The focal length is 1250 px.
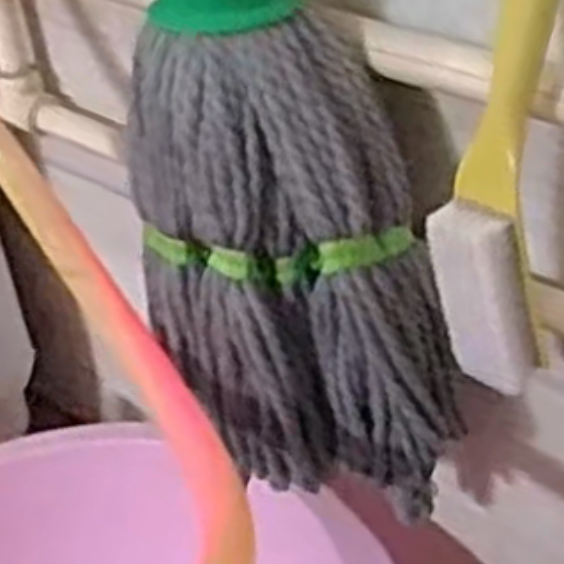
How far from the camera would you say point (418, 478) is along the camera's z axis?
64.0cm

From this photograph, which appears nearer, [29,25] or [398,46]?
[398,46]

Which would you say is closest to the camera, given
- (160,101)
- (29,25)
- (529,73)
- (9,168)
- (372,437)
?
(529,73)

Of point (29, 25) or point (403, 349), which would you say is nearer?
point (403, 349)

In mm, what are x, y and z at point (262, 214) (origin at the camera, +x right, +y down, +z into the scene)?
(-9, -31, 574)

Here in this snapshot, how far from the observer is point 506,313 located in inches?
20.86

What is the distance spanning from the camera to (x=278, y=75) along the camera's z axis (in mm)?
552

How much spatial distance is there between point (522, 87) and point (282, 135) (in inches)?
4.46

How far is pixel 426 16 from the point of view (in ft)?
1.93

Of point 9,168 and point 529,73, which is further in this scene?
point 9,168

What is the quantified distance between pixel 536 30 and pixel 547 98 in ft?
0.11

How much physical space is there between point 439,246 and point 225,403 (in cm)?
16.3

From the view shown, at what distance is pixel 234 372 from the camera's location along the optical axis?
0.63 meters

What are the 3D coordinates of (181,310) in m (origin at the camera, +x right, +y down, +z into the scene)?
(-0.049, 0.013, 0.632)

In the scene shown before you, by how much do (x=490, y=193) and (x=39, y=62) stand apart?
0.45m

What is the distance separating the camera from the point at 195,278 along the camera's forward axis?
61.6 centimetres

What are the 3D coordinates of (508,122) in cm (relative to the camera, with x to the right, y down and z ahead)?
(9.2, -6.4, 50.0)

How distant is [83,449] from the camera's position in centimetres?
89.8

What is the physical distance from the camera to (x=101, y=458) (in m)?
0.90

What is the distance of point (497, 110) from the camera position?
19.69 inches

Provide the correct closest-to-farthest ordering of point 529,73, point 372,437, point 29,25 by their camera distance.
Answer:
point 529,73 → point 372,437 → point 29,25

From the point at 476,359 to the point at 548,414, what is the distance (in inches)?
4.76

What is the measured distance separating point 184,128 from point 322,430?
172mm
